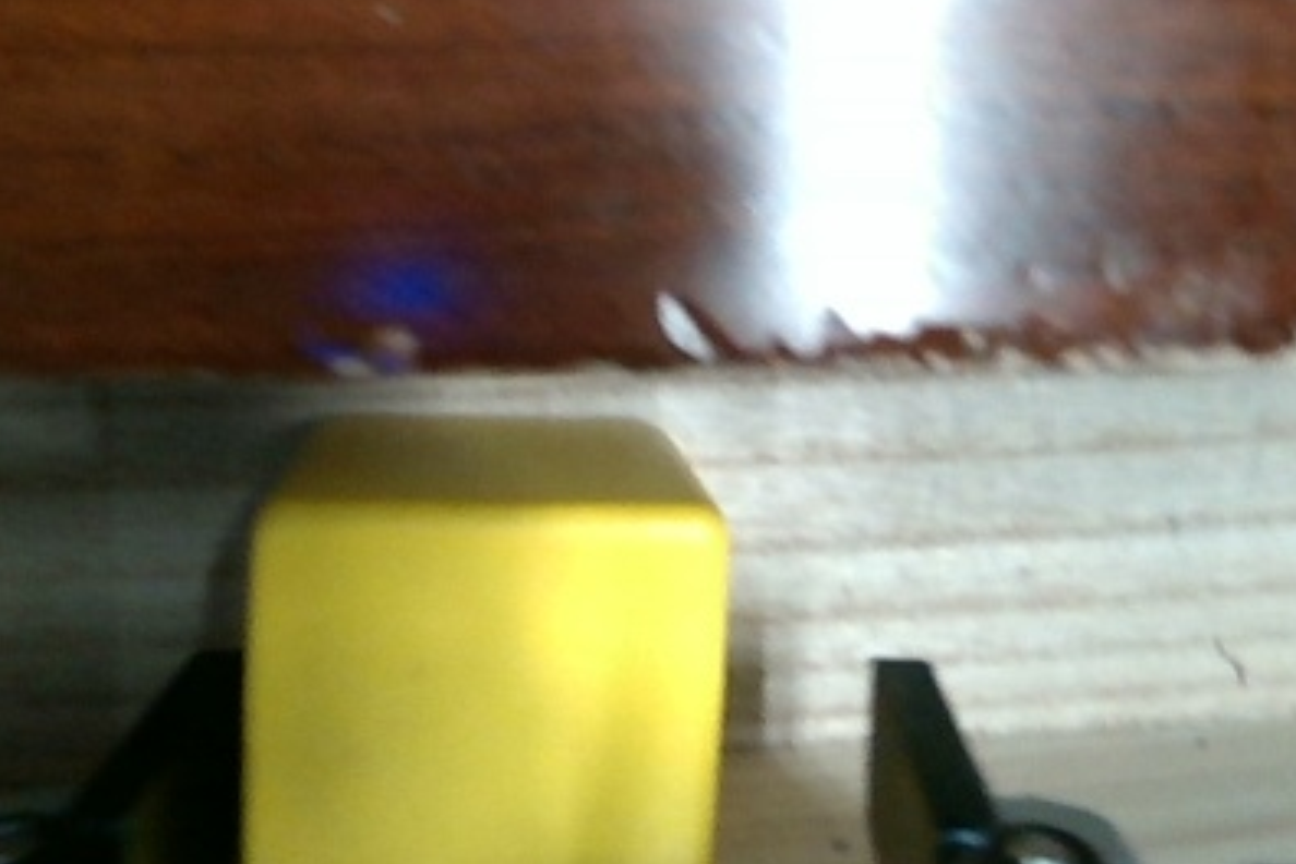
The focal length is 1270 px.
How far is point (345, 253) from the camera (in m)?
0.09
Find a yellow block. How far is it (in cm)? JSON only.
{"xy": [486, 600], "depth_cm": 13.2}
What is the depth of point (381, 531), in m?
0.13
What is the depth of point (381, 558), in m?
0.13
